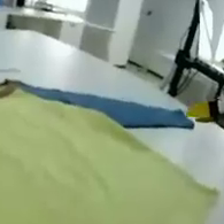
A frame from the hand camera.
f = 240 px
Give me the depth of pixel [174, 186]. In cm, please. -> I'd estimate 33.5 cm.
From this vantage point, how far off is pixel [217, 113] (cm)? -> Looks like 41.5 cm.
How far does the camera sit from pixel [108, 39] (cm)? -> Around 407.7 cm.
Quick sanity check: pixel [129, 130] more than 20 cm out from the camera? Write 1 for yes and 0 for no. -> 1
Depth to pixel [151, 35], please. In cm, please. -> The depth is 483.1 cm.
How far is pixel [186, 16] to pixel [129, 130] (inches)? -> The distance is about 180.1 in.
